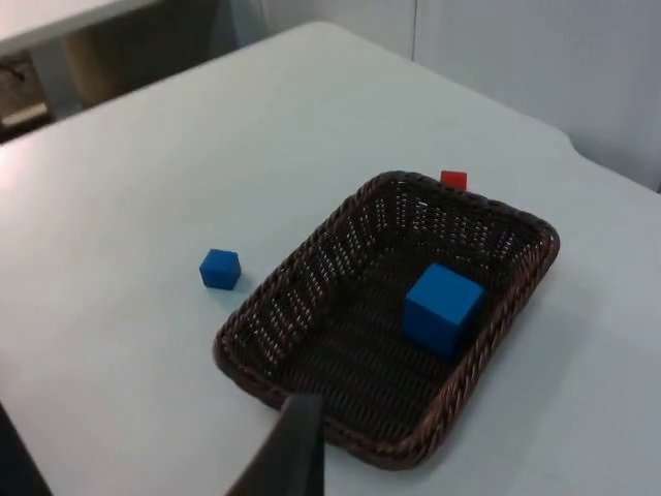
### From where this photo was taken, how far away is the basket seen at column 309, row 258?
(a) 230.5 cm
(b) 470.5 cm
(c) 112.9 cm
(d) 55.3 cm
(d) 55.3 cm

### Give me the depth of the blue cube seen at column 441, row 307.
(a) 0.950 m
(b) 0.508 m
(b) 0.508 m

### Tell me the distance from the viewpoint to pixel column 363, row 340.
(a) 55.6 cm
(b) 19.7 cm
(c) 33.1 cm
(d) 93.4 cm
(a) 55.6 cm

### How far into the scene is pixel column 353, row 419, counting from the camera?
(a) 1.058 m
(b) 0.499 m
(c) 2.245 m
(b) 0.499 m

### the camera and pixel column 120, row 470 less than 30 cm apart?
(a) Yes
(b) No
(b) No

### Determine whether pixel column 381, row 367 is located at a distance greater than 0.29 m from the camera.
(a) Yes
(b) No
(a) Yes

